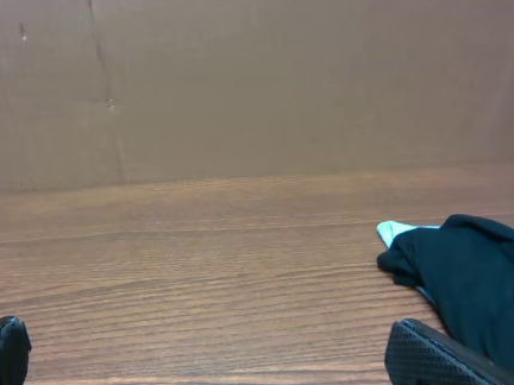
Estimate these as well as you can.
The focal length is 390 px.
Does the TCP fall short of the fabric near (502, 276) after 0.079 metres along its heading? yes
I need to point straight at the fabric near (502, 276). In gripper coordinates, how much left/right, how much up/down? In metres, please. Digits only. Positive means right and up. [+0.242, -0.119]
